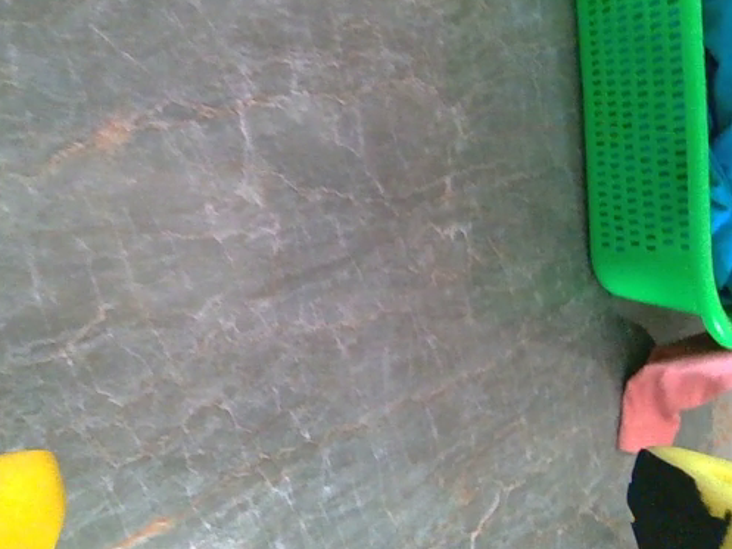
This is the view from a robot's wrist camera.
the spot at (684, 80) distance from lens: 35 centimeters
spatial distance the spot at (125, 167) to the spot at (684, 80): 32 centimeters
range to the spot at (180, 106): 25 centimeters
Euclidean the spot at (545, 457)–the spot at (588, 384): 7 centimeters
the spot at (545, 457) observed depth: 41 centimeters
